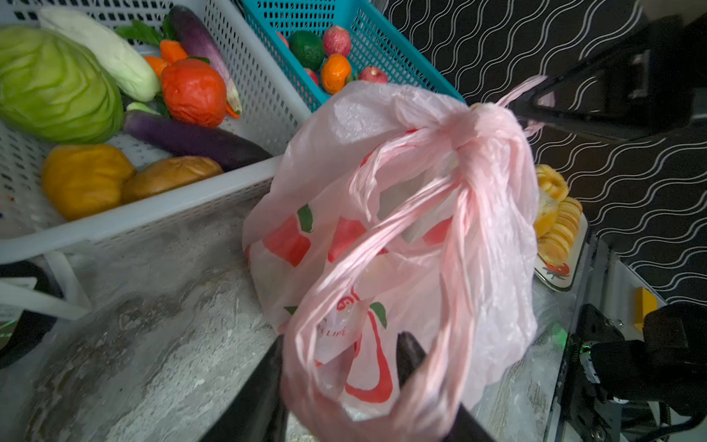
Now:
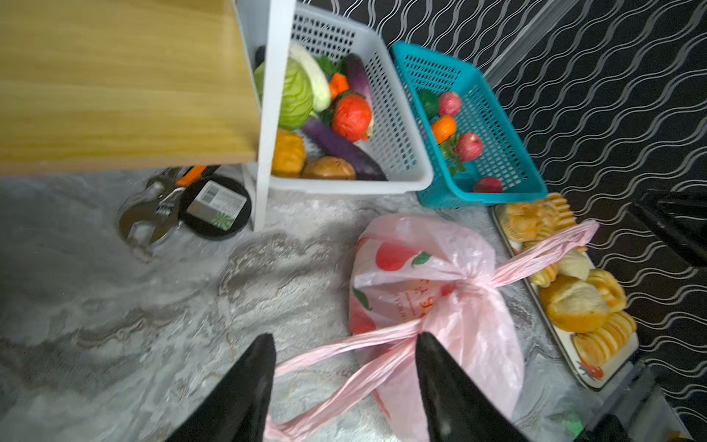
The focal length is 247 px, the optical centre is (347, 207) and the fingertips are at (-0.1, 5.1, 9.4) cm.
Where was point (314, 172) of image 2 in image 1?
[135, 193]
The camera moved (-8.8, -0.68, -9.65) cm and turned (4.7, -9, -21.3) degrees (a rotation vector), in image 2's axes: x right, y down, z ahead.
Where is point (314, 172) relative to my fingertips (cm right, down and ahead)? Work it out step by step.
Same point in image 1: (135, 193)
Lens distortion: small
With the camera's turn undone = (135, 193) rotated by (-4.7, 9, 21.3) degrees = (209, 153)
Shift in x = 209 - 314 = -105 px
Pixels from centre = 209 - 347 = -138 px
Depth = (focal length · move right - pixels from centre · move ahead) / shift = (247 · (-8.8) - (-138) · (-9.65)) / (-105) = (-2173.6 - 1331.7) / (-105) = -3505.3 / (-105) = 33.4 cm
Right of the camera ≈ -4.4 cm
Down from the camera ≈ -4.3 cm
Offset = (right, down, depth) - fingertips = (-4.4, -4.3, 33.4) - (-0.1, 5.1, 9.4) = (-4.3, -9.4, 24.0) cm
Between the fingers? no
